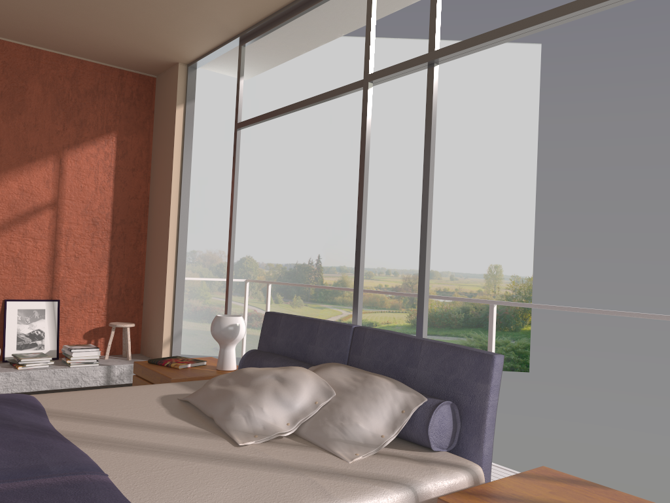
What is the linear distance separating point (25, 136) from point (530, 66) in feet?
69.0

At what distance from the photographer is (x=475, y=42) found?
289 centimetres

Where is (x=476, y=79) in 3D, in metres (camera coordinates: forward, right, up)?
(22.55, 5.51, 6.68)

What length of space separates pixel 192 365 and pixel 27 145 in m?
3.02

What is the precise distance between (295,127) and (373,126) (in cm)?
304

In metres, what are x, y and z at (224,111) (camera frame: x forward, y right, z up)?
(22.75, -4.35, 5.48)

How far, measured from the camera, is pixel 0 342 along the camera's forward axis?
205 inches

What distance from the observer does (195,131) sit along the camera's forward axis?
74.6ft

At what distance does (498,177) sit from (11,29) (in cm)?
1967

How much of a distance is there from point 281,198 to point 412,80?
22.5 ft

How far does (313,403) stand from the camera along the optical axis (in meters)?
2.33

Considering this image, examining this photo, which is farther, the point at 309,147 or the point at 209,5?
the point at 309,147

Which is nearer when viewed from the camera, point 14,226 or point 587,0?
point 587,0

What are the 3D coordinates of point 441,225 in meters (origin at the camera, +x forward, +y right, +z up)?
(22.40, 4.13, 1.00)

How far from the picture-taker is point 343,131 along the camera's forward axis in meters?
22.6

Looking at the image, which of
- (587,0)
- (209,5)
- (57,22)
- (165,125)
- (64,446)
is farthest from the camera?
(165,125)

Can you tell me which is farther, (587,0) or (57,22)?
(57,22)

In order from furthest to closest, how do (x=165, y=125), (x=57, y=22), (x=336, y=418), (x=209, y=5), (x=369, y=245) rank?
(x=369, y=245), (x=165, y=125), (x=57, y=22), (x=209, y=5), (x=336, y=418)

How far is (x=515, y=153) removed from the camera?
22.4m

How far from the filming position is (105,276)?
5.76 meters

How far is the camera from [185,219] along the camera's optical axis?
18.5ft

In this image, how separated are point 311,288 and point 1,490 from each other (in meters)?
20.9

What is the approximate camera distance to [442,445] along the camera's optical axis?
7.15 ft
